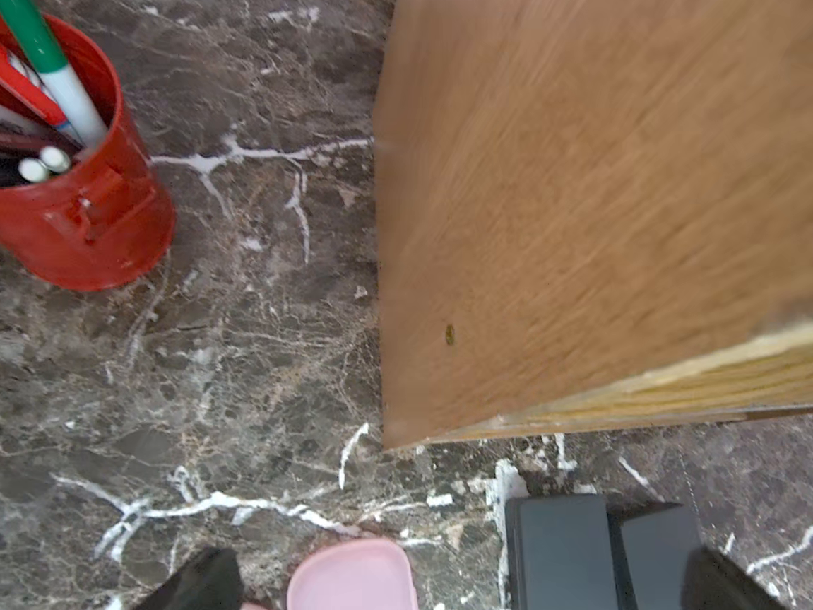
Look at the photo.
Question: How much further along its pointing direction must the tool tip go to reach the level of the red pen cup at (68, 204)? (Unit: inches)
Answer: 6.1 in more.

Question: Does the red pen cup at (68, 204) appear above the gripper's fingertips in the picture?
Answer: Yes.

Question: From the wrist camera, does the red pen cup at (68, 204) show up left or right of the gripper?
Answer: Left for the red pen cup at (68, 204).

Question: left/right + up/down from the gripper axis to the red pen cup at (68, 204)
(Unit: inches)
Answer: Move 7.2 in to the left and 1.1 in up.

